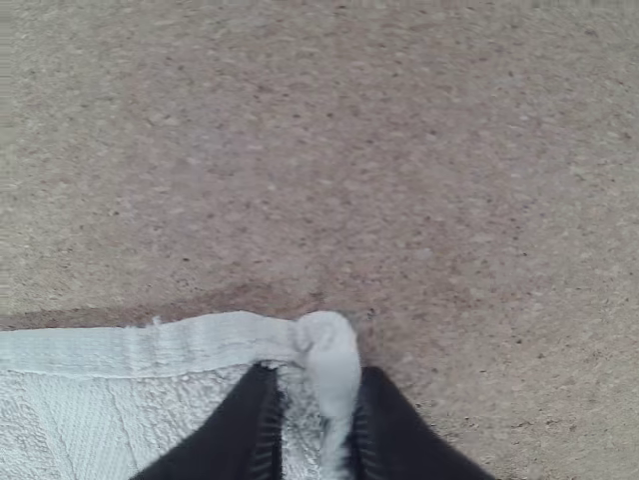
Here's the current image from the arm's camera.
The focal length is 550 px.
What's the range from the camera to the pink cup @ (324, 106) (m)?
can't see any pink cup
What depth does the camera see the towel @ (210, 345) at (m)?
0.102 metres
